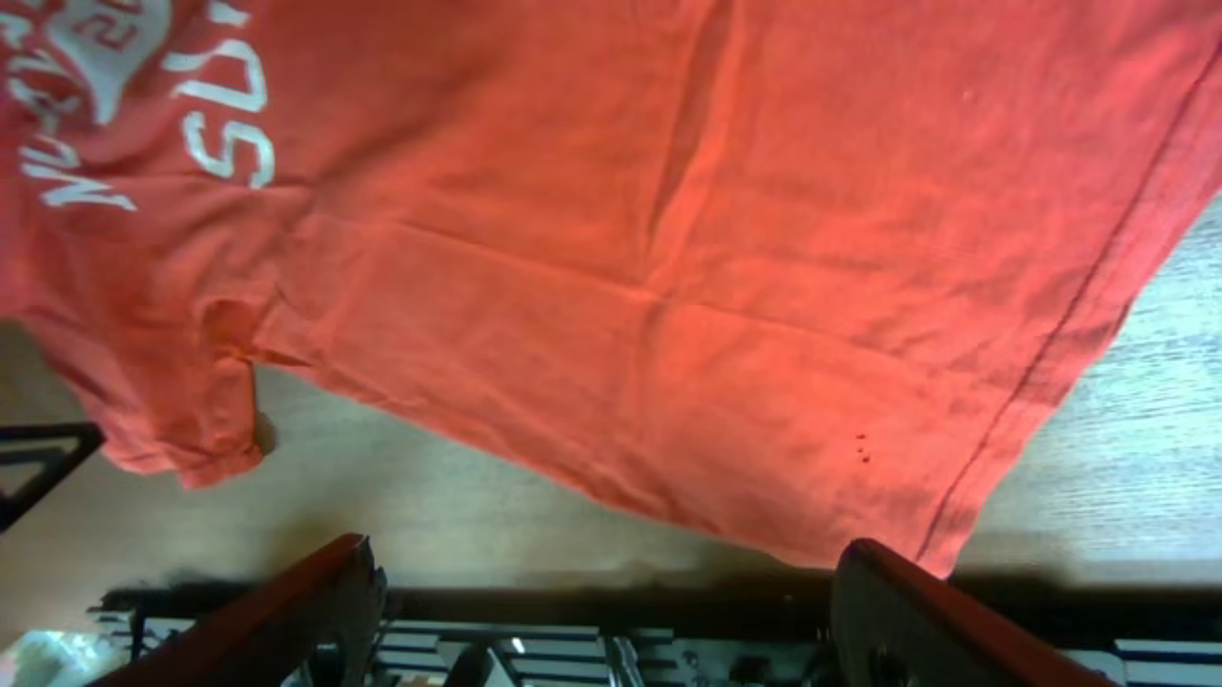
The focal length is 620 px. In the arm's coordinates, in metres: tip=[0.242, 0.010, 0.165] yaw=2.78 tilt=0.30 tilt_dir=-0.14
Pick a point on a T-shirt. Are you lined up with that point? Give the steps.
T-shirt: at (722, 249)
Spot straight below the gripper: (737, 228)
Offset right in the picture ≈ -0.005 m
Offset up in the picture ≈ -0.009 m
Picture right, in the arm's axes = (cos(yaw), sin(yaw)) = (cos(2.78), sin(2.78)) = (-0.935, 0.354)
Picture up, in the arm's axes = (-sin(yaw), cos(yaw)) = (-0.354, -0.935)
Move = offset right · picture right + offset up · picture up = -0.005 · (-0.935, 0.354) + (-0.009) · (-0.354, -0.935) = (0.008, 0.007) m
Target = tip + move = (0.242, 0.010) + (0.008, 0.007) = (0.250, 0.017) m
Length of the move = √(0.008² + 0.007²) = 0.011 m
Lined up (within 0.02 m)? 0.011 < 0.02, so yes
